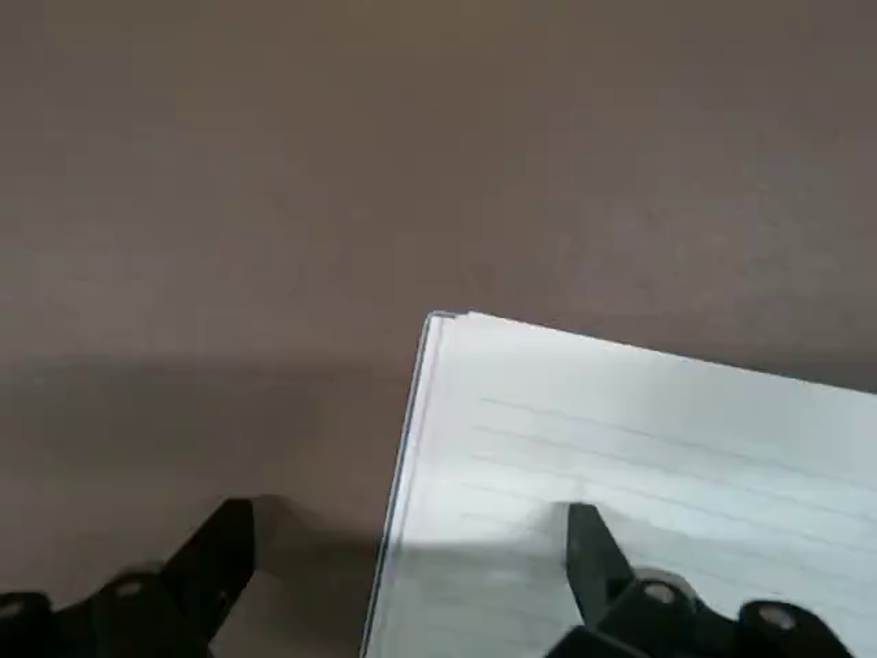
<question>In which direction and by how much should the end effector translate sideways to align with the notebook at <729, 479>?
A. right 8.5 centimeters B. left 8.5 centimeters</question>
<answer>A</answer>
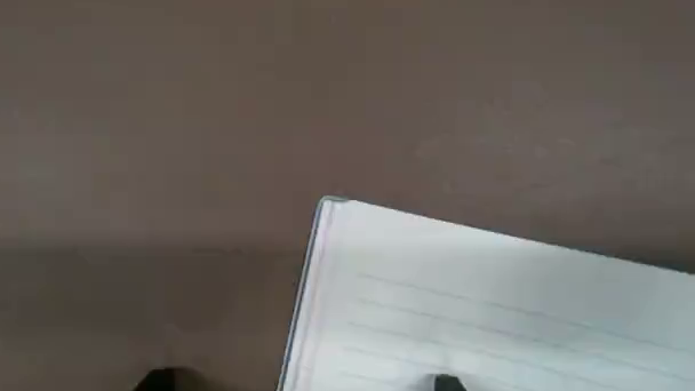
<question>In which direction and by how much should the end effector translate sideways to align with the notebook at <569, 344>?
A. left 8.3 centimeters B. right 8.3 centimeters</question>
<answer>B</answer>
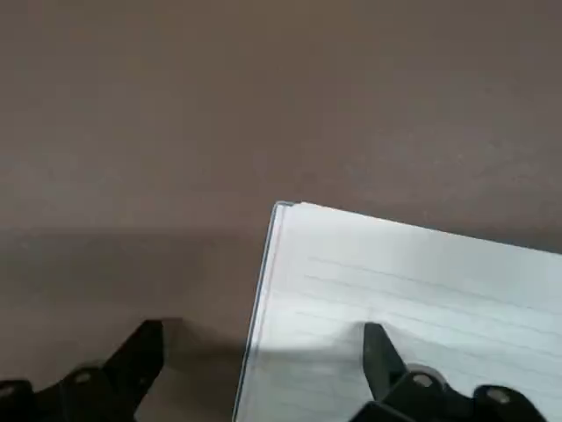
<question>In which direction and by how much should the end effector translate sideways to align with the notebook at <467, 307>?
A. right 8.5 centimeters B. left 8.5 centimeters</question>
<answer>A</answer>
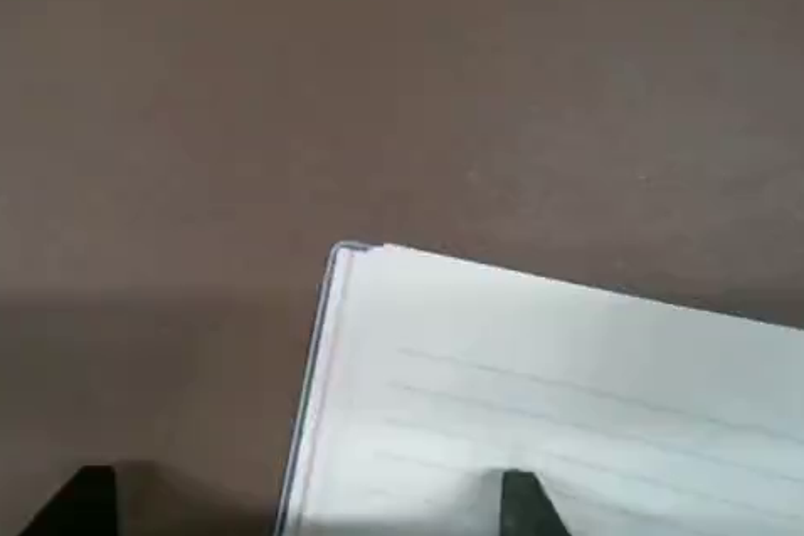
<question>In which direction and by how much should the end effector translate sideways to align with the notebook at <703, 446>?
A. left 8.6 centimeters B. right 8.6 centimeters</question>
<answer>B</answer>
